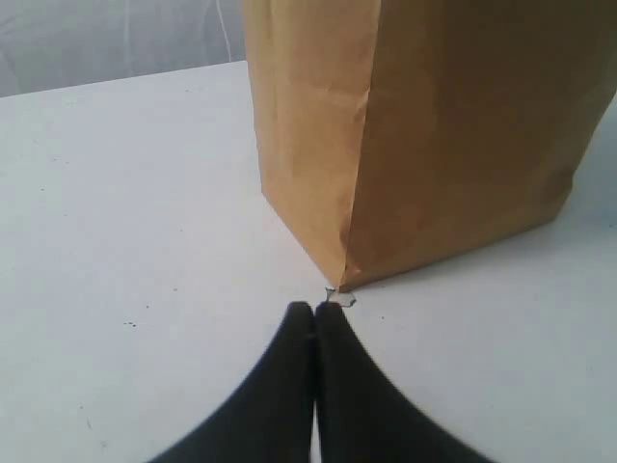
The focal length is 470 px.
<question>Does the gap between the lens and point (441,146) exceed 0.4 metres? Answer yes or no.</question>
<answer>No.</answer>
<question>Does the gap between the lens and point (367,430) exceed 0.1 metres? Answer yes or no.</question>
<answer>No.</answer>
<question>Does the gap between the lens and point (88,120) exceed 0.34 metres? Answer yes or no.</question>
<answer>Yes.</answer>
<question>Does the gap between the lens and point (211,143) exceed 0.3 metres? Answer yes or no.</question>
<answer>Yes.</answer>
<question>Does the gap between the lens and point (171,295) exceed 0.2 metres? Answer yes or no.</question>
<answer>Yes.</answer>
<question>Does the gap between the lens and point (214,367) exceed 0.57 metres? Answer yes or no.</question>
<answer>No.</answer>
